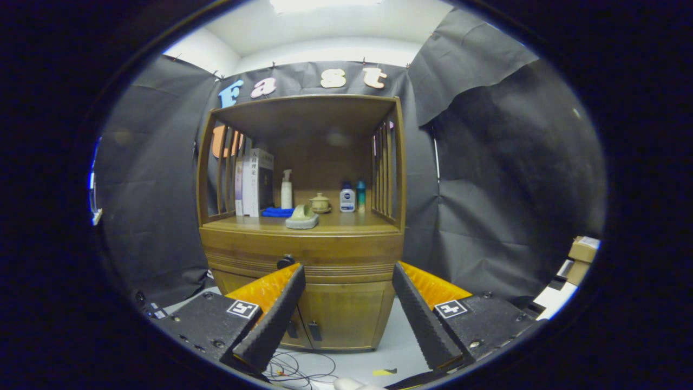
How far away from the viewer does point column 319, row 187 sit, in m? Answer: It's roughly 0.735 m from the lens.
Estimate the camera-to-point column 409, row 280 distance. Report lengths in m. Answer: It's 0.111 m away.
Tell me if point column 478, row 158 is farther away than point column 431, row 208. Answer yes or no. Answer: No.
